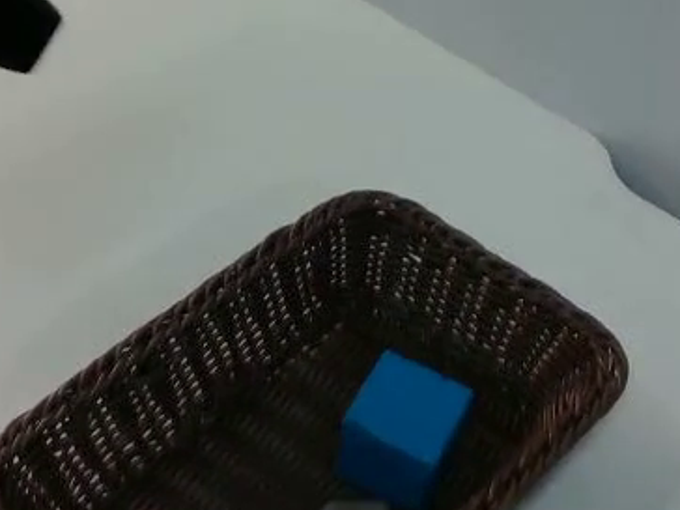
Operator: For this image, determine the depth of the point at x=624, y=449. (in centimeters)
Robot: 62.9
Operator: How far does the point at x=432, y=154 lie from the point of view of this shot? (in centimeters)
Robot: 80.1
Operator: Between the point at x=236, y=114 and the point at x=598, y=314, which is further from where the shot was taken?
Robot: point at x=236, y=114
Operator: Which is closer: the point at x=396, y=363, the point at x=546, y=127?
Robot: point at x=396, y=363
Operator: how far is the point at x=432, y=154 from the point at x=546, y=127 in real life
(in centimeters)
Robot: 9.1
Operator: distance camera the point at x=619, y=230
(in centimeters)
Robot: 75.6
Operator: What is the direct line distance between the point at x=624, y=449 and the point at x=619, y=230? (in centimeters)
Robot: 17.8
